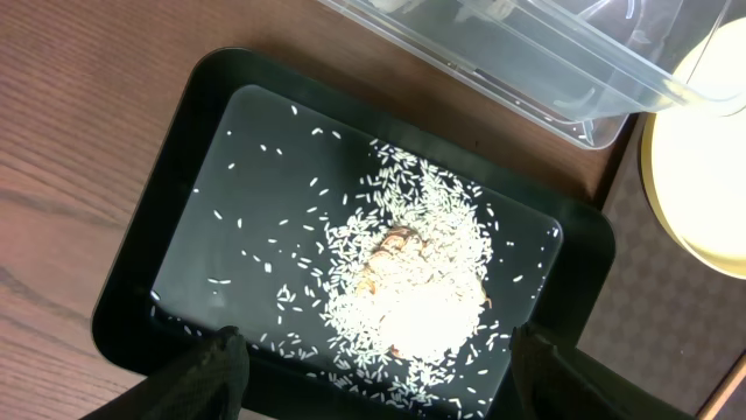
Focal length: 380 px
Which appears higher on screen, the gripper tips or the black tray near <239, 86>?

the black tray near <239, 86>

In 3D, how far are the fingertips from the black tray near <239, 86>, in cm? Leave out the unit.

19.8

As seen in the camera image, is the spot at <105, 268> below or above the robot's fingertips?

above

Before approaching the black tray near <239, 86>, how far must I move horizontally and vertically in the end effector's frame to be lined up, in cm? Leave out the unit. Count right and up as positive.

-8.5, 3.8

